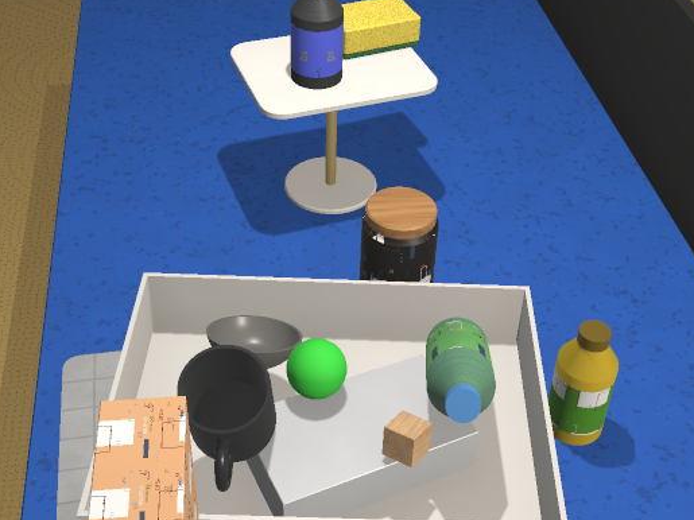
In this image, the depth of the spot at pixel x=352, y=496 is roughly 93 cm.
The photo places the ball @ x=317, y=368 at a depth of 95 cm.
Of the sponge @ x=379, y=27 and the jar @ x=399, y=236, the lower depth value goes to the jar.
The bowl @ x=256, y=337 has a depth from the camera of 104 cm.
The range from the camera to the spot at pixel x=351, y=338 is 112 cm.
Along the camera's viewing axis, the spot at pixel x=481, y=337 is 99 cm out.
